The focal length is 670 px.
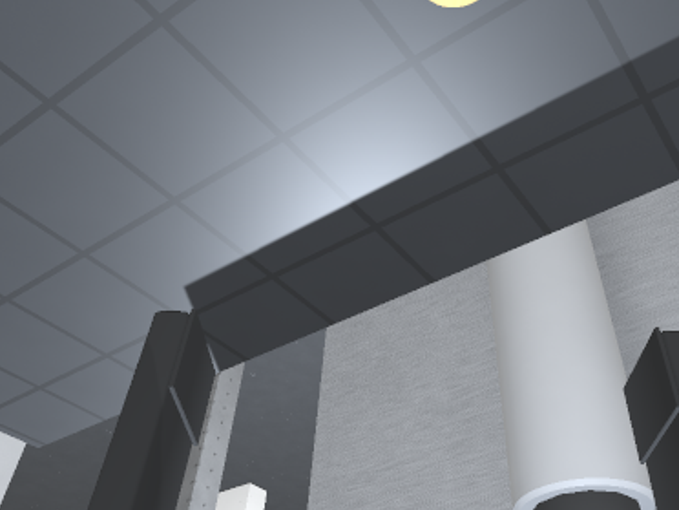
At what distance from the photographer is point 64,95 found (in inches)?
9.20

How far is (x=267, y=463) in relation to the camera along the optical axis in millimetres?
2683

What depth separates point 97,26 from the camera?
8.35 inches

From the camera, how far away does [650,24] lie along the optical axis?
194 millimetres

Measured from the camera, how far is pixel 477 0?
0.635ft

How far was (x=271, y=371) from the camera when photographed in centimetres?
218.1
